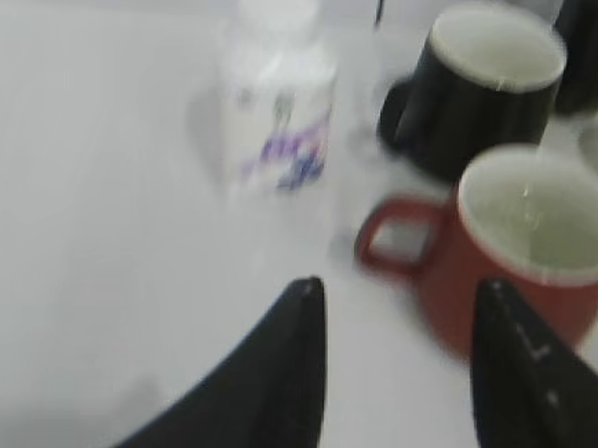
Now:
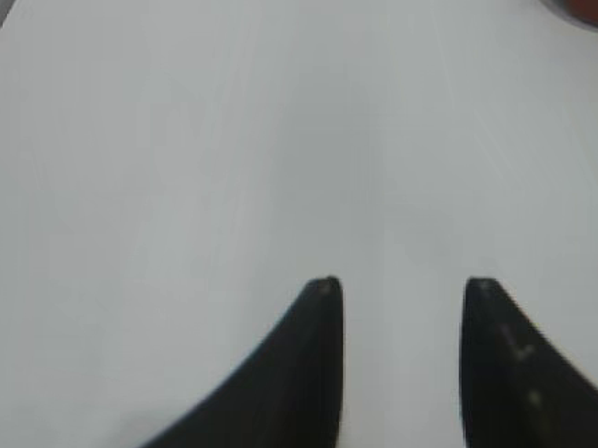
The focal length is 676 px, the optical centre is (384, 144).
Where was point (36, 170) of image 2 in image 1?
out of view
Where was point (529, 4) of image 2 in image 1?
[382, 313]
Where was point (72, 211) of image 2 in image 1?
out of view
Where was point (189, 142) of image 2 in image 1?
out of view
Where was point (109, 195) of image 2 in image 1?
out of view
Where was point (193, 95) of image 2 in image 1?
out of view
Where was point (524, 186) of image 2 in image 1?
out of view
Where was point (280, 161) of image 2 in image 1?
out of view
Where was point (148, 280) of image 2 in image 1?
out of view
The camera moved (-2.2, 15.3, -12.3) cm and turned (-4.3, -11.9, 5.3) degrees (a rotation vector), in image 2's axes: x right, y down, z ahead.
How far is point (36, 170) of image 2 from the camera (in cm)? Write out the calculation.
In image 1: out of view, so can't triangulate
Depth ≈ 38.7 cm
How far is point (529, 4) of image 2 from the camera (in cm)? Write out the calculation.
In image 1: (382, 313)
Lens distortion: small
Corrected for the turn = (382, 313) rotated by (4.3, 11.9, -5.3) degrees = (537, 256)
Parallax in y = 256 - 4 = 252 px
Pixels from centre = 256 - 144 = 112 px
Depth = (focal length × move down - pixels from centre × move ahead) / parallax = (676 × 15.3 - 112 × (-12.3)) / 252 = (10342.8 - (-1377.6)) / 252 = 11720.4 / 252 = 46.5 cm
